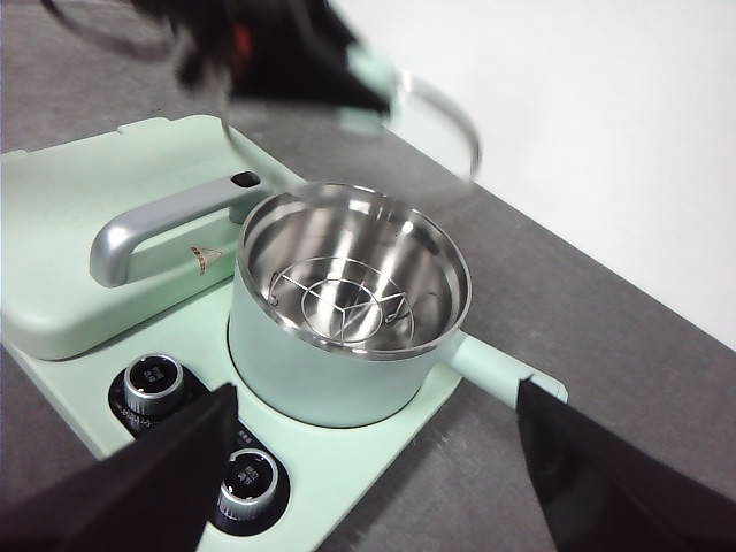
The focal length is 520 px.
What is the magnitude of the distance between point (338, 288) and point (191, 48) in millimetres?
194

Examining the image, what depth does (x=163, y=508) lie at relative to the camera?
0.288ft

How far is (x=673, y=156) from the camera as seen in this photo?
590 mm

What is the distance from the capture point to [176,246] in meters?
0.364

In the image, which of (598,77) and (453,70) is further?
(453,70)

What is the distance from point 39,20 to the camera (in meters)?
0.714

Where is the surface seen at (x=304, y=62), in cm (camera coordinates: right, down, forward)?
(-3.6, -10.3, 25.4)

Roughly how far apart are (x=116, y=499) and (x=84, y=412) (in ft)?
0.893

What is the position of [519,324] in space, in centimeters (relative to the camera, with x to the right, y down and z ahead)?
(15.1, 5.4, 55.2)

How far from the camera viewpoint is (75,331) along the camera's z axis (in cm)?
31.5

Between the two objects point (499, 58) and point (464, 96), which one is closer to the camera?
point (499, 58)

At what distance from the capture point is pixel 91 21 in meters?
0.753

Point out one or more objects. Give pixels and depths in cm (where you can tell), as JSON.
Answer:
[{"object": "wire steaming rack", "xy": [343, 301]}, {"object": "griddle cover", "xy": [81, 242], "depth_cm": 35.0}]

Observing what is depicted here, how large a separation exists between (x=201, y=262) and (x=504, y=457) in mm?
287

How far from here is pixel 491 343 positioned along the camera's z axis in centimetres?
52.1

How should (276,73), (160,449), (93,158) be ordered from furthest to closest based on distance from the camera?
(93,158), (276,73), (160,449)

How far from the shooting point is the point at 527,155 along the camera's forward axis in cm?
68.7

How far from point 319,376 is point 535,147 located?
0.496m
